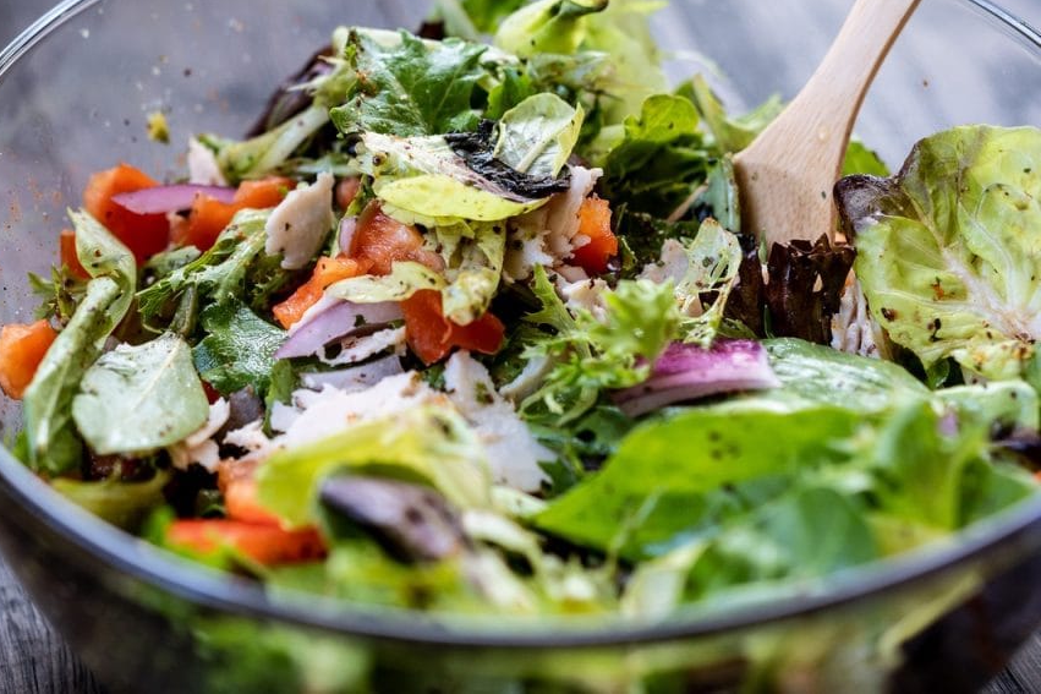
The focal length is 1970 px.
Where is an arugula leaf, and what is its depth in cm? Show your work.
Pixel: (78, 345)
Edges: (38, 471), (110, 233)
Apparent span = sqrt((110 - 38)**2 + (471 - 233)**2) = 249 px
Actual span ~ 5.3 cm
Depth = focal length * actual span / apparent span = 1970 * 5.3 / 249 = 41.9 cm
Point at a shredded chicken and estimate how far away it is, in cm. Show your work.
Pixel: (496, 425)
Edges: (450, 356), (537, 488)
Apparent span = sqrt((537 - 450)**2 + (488 - 356)**2) = 158 px
Actual span ~ 3.2 cm
Depth = focal length * actual span / apparent span = 1970 * 3.2 / 158 = 39.9 cm
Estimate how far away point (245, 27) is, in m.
0.535
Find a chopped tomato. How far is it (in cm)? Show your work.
Pixel: (248, 540)
Edges: (166, 531), (326, 548)
Apparent span = sqrt((326 - 166)**2 + (548 - 531)**2) = 161 px
Actual span ~ 2.9 cm
Depth = focal length * actual span / apparent span = 1970 * 2.9 / 161 = 35.5 cm
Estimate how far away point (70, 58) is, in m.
0.491
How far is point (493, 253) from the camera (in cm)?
42.3
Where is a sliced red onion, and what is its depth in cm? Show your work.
Pixel: (699, 375)
Edges: (613, 395), (766, 359)
Apparent span = sqrt((766 - 613)**2 + (395 - 359)**2) = 157 px
Actual span ~ 3.2 cm
Depth = focal length * actual span / apparent span = 1970 * 3.2 / 157 = 40.2 cm
